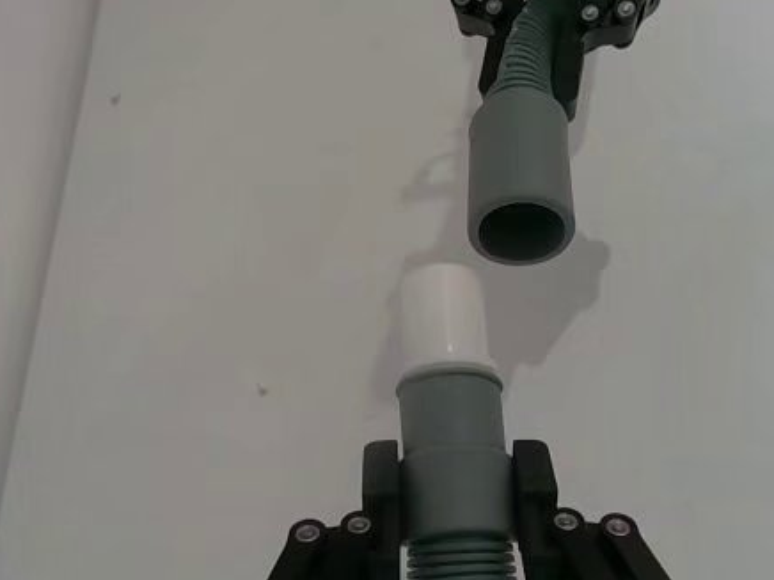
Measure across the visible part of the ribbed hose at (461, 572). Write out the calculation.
Real size ≈ 2.3 cm
Endpoints: (409, 574), (513, 572)
Size in the image = √((513 − 409)² + (574 − 572)²) = 104 px
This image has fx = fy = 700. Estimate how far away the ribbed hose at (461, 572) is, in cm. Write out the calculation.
Depth = focal length × real size / size in the image = 700 × 2.3 / 104 = 15.5 cm
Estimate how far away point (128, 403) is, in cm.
38.7
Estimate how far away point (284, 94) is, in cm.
43.0
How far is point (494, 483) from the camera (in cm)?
15.8
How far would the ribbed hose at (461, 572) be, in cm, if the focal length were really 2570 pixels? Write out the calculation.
Depth = focal length × real size / size in the image = 2570 × 2.3 / 104 = 56.8 cm
